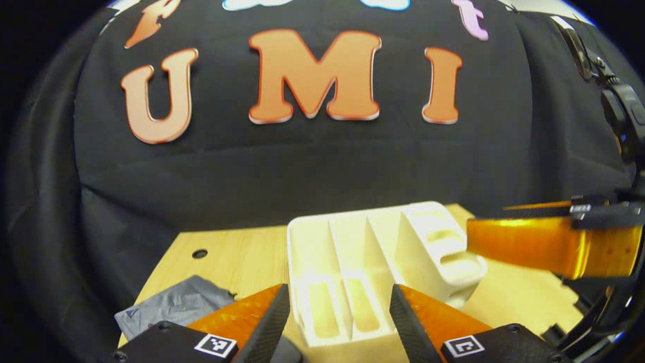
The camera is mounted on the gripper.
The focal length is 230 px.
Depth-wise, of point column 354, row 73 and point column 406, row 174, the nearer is point column 354, row 73.
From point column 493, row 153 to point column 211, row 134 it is 1.134 meters.
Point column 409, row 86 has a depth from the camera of 0.627 meters.
